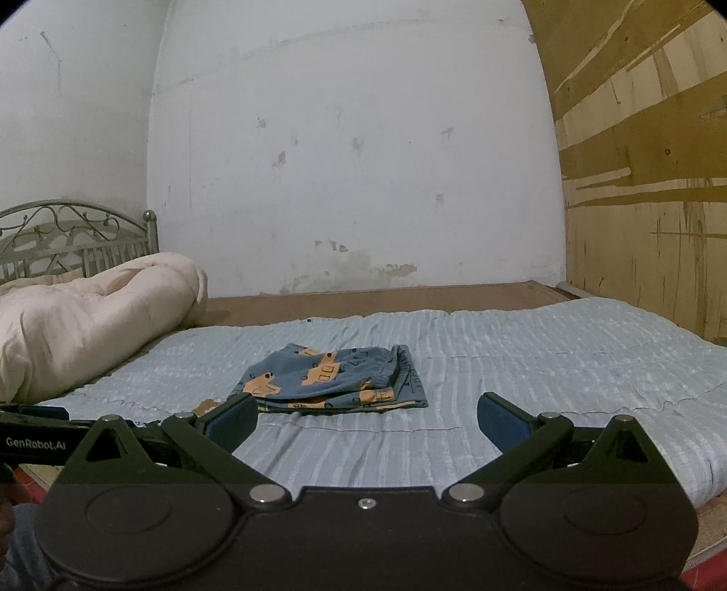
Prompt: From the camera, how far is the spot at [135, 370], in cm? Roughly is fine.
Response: About 56 cm from the camera.

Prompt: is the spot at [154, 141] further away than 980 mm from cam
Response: Yep

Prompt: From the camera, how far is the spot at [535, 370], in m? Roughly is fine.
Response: 0.43 m, roughly.

